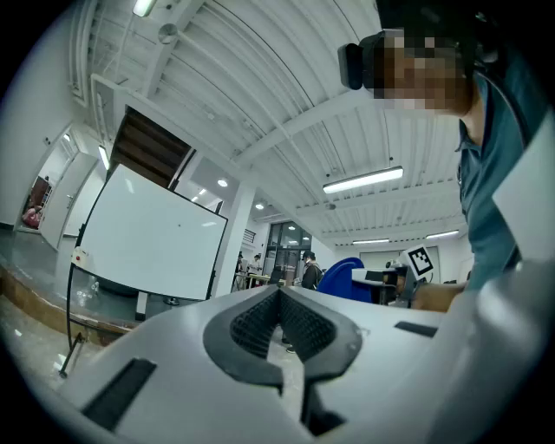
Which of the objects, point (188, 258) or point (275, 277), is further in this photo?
point (275, 277)

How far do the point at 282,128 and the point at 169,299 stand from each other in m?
3.147

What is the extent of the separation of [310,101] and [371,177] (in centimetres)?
119.8

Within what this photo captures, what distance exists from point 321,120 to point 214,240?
1.679 meters

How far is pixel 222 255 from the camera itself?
64.46 inches

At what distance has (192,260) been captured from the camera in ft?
3.481

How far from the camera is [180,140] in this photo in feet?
5.090

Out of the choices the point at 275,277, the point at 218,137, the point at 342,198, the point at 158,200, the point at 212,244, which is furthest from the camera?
the point at 275,277

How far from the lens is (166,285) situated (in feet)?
2.727

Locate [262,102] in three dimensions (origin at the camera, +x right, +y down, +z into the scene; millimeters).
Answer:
(-173, -1364, 1208)

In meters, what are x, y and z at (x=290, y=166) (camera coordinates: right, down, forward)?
(0.213, -0.904, 2.075)

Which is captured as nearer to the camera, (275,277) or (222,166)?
(222,166)

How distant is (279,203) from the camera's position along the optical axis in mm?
2727

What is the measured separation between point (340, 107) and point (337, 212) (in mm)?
2414

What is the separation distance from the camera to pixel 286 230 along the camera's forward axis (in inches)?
224.72

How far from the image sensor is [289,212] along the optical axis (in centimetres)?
297.8

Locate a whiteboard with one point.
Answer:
(152,235)

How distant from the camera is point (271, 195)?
2551 mm
